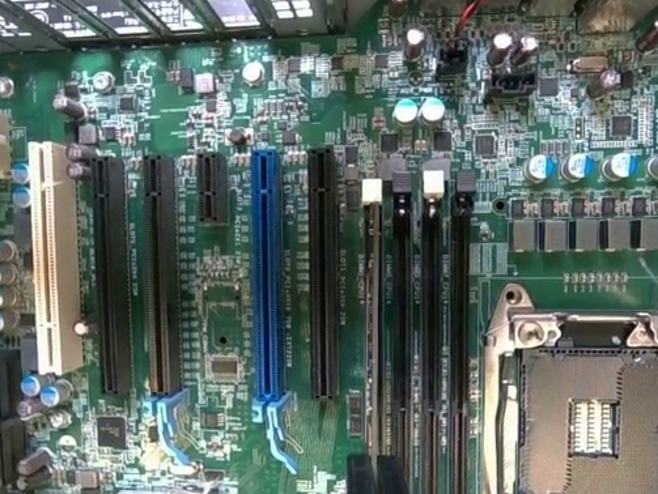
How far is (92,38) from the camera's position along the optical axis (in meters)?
0.20

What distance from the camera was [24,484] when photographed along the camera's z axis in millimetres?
195

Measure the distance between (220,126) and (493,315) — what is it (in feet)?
0.40

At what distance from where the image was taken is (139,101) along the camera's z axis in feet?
0.66

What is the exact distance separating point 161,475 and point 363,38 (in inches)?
7.26

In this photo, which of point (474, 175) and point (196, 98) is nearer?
point (474, 175)

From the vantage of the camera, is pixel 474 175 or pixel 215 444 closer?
pixel 474 175

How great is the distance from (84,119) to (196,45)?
0.05 meters

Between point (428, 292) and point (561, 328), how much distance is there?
0.160 feet

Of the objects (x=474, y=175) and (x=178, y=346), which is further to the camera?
(x=178, y=346)

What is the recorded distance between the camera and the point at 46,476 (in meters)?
0.20

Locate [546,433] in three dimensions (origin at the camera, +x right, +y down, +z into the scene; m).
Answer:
(0.078, 0.067, 0.181)

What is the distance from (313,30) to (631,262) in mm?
139

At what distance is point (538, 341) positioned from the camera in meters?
0.18

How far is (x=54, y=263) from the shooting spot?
0.19 m

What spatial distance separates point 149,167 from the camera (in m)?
0.19

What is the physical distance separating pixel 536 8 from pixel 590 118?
4.1 cm

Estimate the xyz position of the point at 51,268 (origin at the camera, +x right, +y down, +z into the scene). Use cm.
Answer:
(-10.2, 0.8, 18.9)

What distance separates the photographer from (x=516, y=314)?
181 mm

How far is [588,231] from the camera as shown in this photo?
6.90 inches

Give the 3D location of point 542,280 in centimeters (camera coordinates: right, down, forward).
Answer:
(7.6, 1.2, 18.2)
